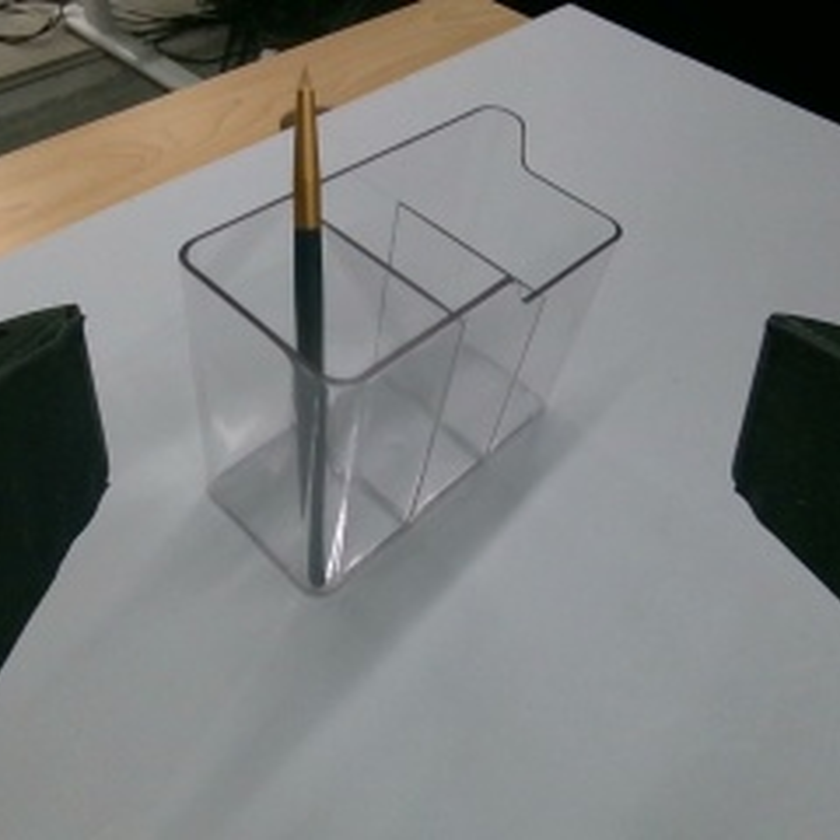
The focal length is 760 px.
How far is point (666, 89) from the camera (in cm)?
49.6
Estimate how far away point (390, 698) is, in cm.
22.3
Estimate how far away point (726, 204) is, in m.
0.416
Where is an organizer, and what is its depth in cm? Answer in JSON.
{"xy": [467, 250], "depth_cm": 23.3}
